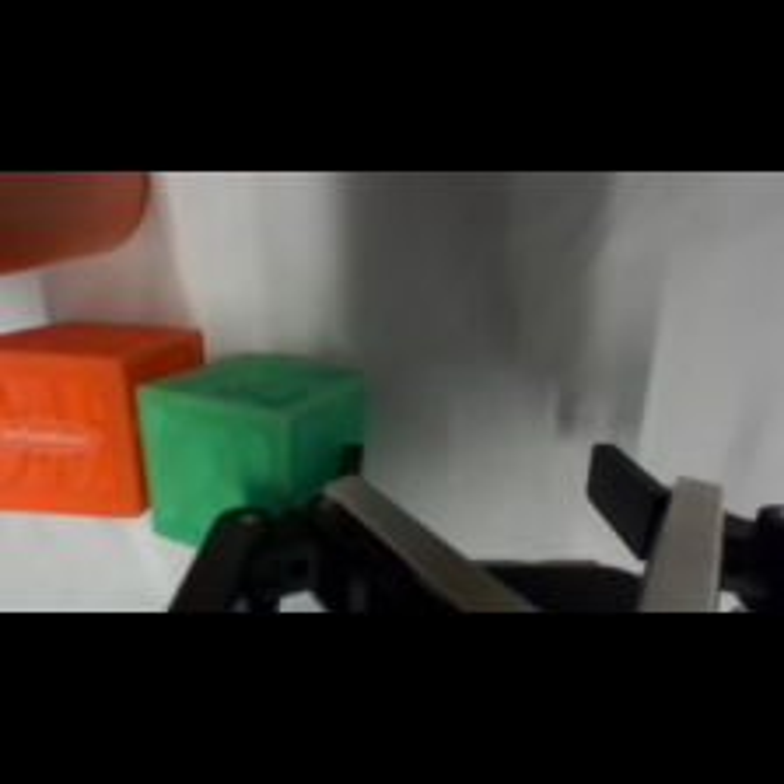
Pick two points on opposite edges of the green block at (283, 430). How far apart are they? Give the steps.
Physical size ≈ 7.7 cm
Edge pixels: (148, 472), (366, 405)
Size in pixels = sqrt((366 - 148)^2 + (472 - 405)^2) = 228 px
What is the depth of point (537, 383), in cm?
18.4
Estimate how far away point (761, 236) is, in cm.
16.8
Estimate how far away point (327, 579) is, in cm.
10.4
